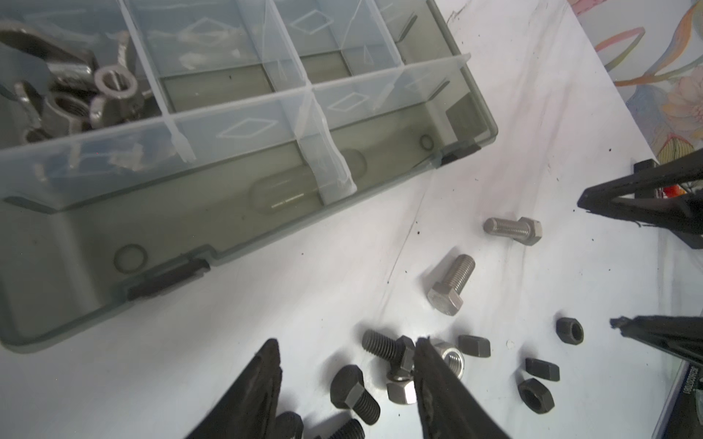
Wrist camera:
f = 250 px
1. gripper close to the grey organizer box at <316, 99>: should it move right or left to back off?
Right
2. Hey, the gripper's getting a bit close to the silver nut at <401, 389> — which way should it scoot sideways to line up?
Right
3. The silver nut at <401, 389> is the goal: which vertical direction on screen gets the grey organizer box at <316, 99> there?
Down
